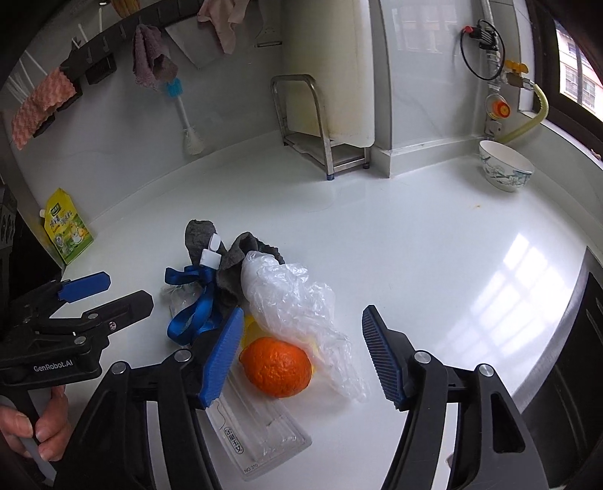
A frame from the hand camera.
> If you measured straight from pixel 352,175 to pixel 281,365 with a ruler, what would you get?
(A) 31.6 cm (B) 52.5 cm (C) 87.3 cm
A
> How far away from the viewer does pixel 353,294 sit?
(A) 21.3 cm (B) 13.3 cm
A
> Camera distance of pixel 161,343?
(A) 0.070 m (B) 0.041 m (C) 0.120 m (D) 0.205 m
D
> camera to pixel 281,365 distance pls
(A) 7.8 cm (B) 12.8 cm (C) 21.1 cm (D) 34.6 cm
B
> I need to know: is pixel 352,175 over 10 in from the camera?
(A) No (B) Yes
B
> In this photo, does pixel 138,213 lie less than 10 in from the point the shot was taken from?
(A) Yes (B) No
B
